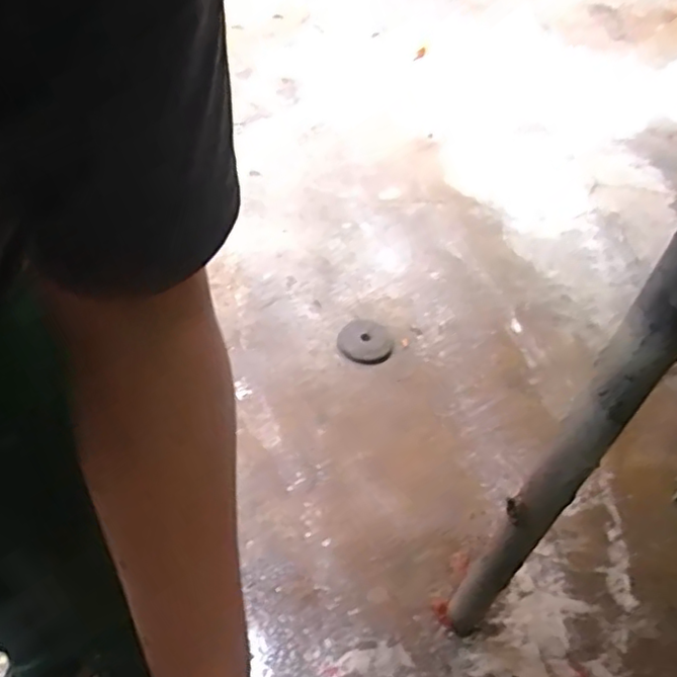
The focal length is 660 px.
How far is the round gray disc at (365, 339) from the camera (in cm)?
169.8
